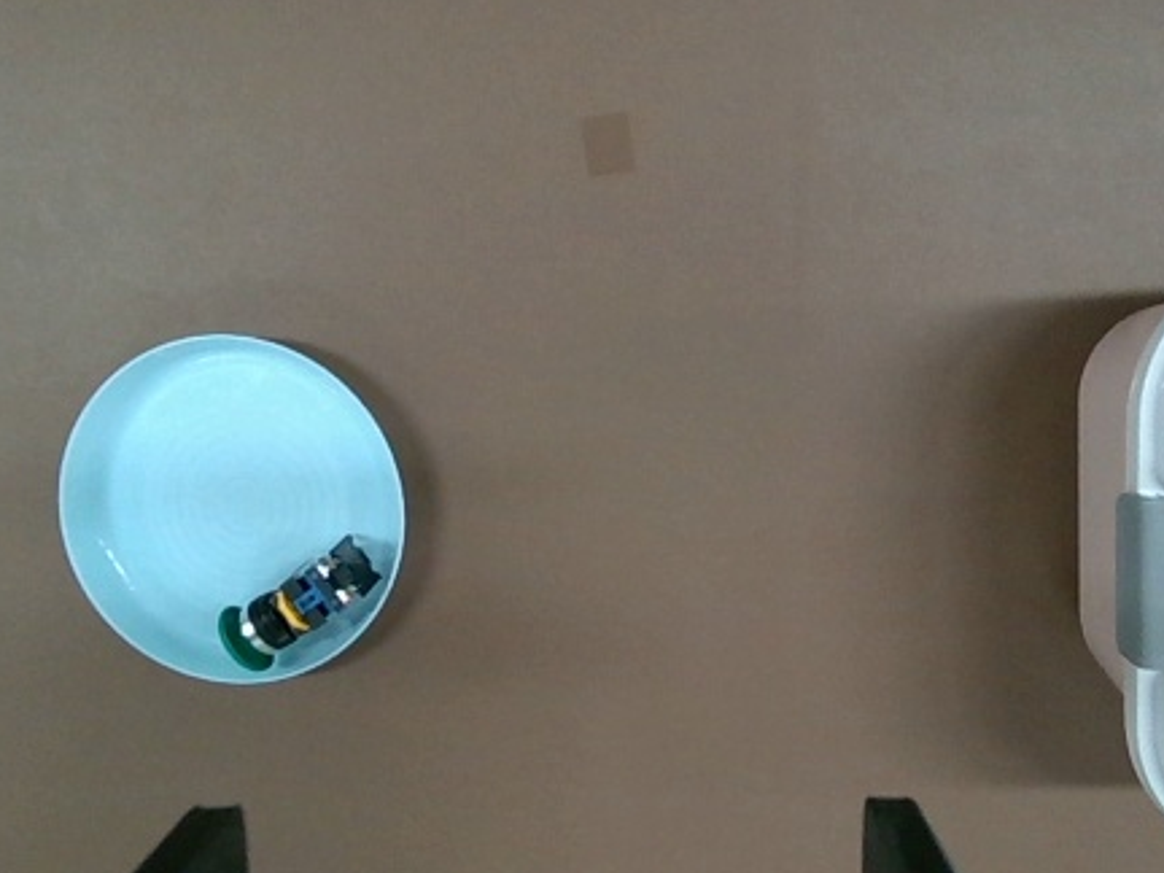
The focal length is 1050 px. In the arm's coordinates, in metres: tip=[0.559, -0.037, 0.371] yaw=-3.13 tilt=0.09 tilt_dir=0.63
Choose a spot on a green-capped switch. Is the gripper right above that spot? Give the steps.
Green-capped switch: pixel (303, 602)
Where the gripper would land: (660, 447)
Gap right in the image ≈ -0.179 m
Gap up in the image ≈ -0.070 m
Image right, in the arm's axes = (cos(yaw), sin(yaw)) = (cos(-3.13), sin(-3.13)) = (-1.000, -0.012)
Image up, in the arm's axes = (-sin(yaw), cos(yaw)) = (0.012, -1.000)
Move = gap right × image right + gap up × image up = -0.179 × (-1.000, -0.012) + (-0.070) × (0.012, -1.000) = (0.178, 0.072) m
Goal = tip + move = (0.559, -0.037) + (0.178, 0.072) = (0.737, 0.035) m
Distance to move = √(0.178² + 0.072²) = 0.192 m
Lined up (within 0.02 m)? 0.192 ≥ 0.02, so no
